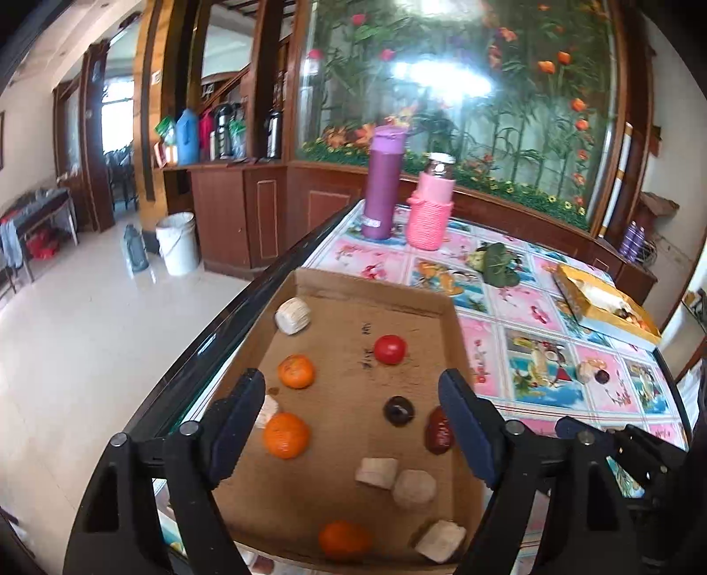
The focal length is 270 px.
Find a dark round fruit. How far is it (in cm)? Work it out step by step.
Pixel: (398, 410)
Opposite edges: (388, 421), (409, 400)
Size in pixels = √((409 − 388)² + (421 − 400)²) = 30 px
Physical size ≈ 2.5 cm
Depth = focal length × physical size ÷ size in pixels = 270 × 2.5 ÷ 30 = 22.5 cm
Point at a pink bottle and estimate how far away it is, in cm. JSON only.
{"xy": [431, 202], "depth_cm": 45.8}
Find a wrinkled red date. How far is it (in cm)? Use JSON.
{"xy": [438, 432], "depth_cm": 19.5}
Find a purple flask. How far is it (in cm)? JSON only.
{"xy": [389, 138], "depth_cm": 41.7}
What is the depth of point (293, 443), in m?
0.174
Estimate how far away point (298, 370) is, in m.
0.231
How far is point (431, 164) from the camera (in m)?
0.439
